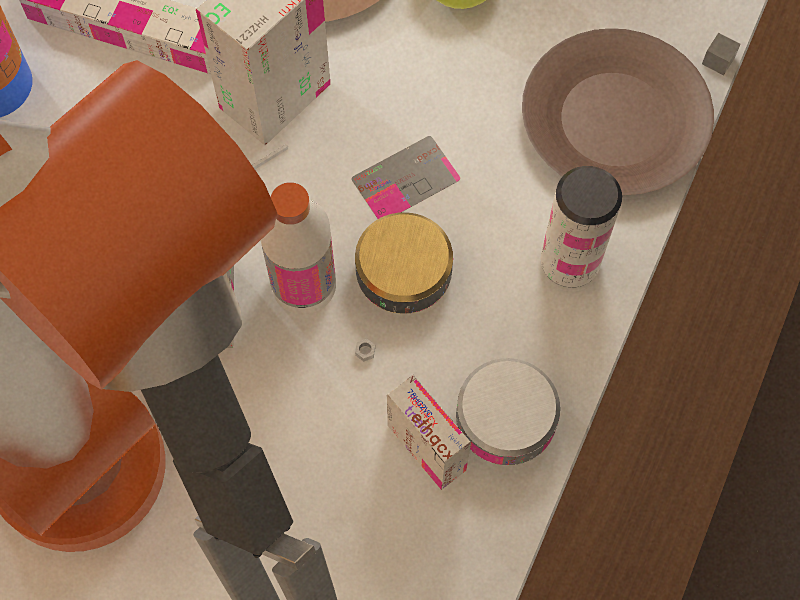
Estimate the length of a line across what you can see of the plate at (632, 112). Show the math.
Real size ≈ 17.5 cm
Edge pixels: (526, 81), (710, 136)
Size in pixels = √((710 − 526)² + (136 − 81)²) = 192 px
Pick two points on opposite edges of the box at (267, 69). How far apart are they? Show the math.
Real size ≈ 10.8 cm
Edge pixels: (211, 74), (328, 64)
Size in pixels = √((328 − 211)² + (74 − 64)²) = 117 px
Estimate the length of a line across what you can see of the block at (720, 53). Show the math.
Real size ≈ 3.2 cm
Edge pixels: (713, 69), (728, 38)
Size in pixels = √((728 − 713)² + (69 − 38)²) = 34 px
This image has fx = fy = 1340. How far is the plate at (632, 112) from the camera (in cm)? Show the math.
Depth = focal length × real size / size in pixels = 1340 × 17.5 / 192 = 122.1 cm
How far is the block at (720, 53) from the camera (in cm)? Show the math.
Depth = focal length × real size / size in pixels = 1340 × 3.2 / 34 = 126.1 cm
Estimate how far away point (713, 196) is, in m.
2.028
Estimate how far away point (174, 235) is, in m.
0.612
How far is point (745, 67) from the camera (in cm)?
211.6
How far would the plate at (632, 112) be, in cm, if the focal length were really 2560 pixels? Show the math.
Depth = focal length × real size / size in pixels = 2560 × 17.5 / 192 = 233.3 cm
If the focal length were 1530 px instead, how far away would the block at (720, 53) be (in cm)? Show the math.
Depth = focal length × real size / size in pixels = 1530 × 3.2 / 34 = 144.0 cm
